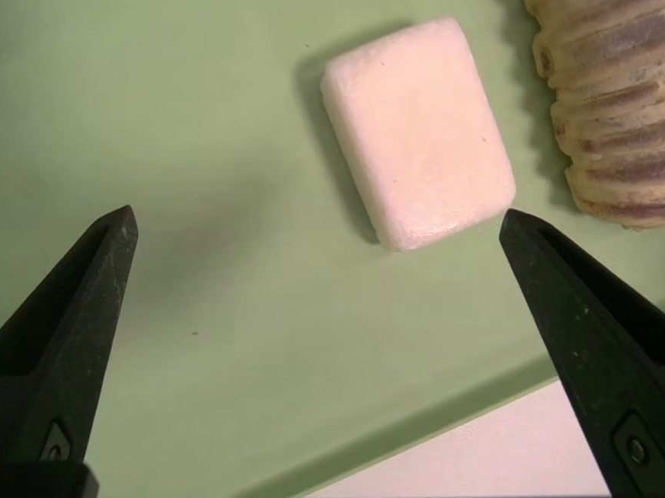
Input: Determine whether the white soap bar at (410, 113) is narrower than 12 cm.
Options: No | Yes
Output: Yes
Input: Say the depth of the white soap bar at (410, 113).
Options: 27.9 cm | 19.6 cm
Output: 19.6 cm
